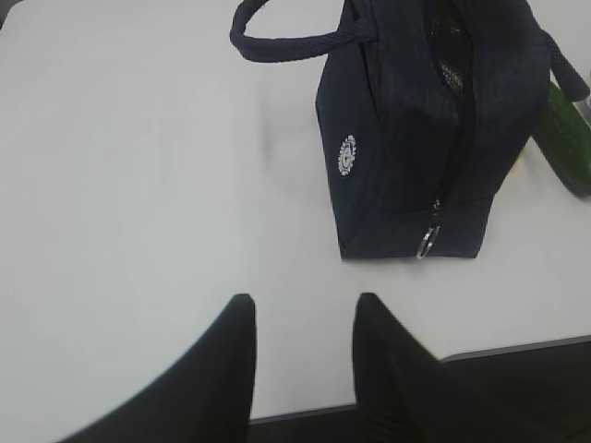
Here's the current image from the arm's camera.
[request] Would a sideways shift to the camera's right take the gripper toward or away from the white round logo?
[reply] toward
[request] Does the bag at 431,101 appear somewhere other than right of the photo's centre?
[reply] no
